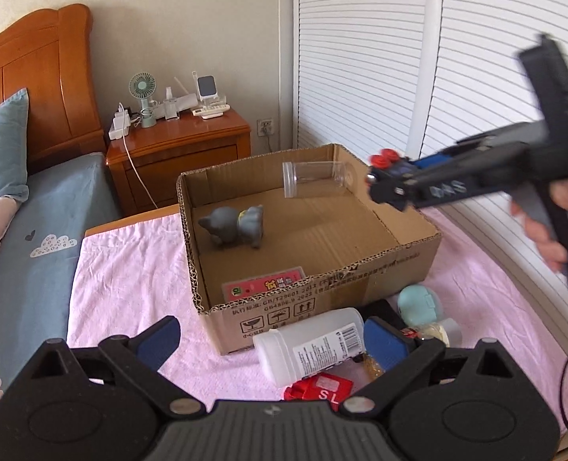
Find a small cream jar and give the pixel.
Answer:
[440,332]

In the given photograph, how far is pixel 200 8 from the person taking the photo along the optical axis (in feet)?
2.957

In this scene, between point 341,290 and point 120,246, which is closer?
point 341,290

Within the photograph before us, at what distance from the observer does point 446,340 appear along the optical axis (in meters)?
0.223

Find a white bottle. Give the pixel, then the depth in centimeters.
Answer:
(311, 346), 20.5 centimeters

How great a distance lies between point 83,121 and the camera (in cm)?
80.4

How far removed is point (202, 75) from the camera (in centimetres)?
108.5

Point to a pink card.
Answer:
(264, 286)

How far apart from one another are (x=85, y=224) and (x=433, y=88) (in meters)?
0.854

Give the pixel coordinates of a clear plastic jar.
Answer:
(317, 180)

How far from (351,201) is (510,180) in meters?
0.301

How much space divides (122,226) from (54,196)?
46.5cm

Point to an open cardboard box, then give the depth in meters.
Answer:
(375, 277), 0.265 meters

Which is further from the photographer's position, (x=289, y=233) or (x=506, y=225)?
(x=506, y=225)

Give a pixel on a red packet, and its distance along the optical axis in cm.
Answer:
(323, 387), 20.9 cm

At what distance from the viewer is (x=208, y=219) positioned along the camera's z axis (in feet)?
1.072

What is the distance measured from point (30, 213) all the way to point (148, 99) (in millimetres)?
569

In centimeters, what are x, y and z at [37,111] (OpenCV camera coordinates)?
(-84.9, -43.7, 69.6)

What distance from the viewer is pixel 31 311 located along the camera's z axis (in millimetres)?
363

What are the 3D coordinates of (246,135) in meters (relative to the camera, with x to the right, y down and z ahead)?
(-0.121, -0.312, 0.927)

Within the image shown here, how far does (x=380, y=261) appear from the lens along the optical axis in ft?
0.828

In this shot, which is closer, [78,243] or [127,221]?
[127,221]

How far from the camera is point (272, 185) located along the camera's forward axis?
1.483ft
